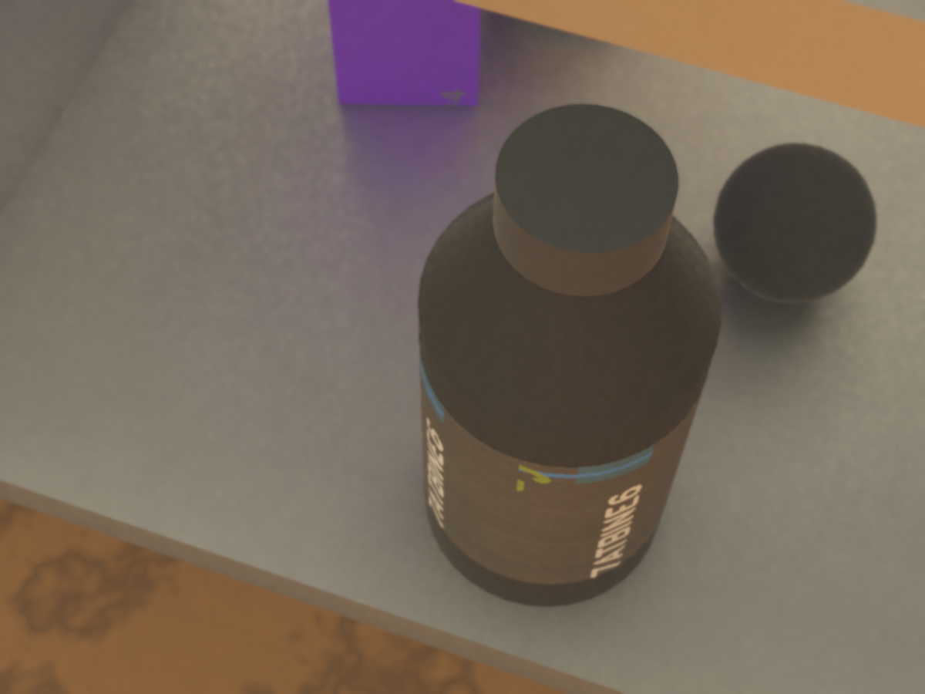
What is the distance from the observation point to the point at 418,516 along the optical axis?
348 millimetres

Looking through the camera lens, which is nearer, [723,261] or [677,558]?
[677,558]

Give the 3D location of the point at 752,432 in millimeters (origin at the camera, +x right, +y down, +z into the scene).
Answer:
(71, 21, 359)

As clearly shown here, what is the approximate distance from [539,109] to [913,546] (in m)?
0.155

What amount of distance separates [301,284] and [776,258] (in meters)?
0.120

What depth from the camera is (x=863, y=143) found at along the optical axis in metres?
0.403

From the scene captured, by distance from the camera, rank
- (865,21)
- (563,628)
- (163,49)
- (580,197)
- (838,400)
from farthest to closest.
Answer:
(163,49), (838,400), (563,628), (580,197), (865,21)

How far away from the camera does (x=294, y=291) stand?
378mm

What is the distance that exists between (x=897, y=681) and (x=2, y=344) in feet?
0.754

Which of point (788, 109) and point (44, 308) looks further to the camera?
point (788, 109)

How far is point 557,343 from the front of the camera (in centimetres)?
25.0

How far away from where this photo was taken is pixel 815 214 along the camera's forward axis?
346 millimetres

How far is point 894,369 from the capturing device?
0.368 meters

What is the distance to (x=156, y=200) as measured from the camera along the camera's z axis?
39.2 centimetres

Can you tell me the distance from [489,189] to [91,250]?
0.106 m

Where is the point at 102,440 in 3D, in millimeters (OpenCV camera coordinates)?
(-87, 23, 357)

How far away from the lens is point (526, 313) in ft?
0.820
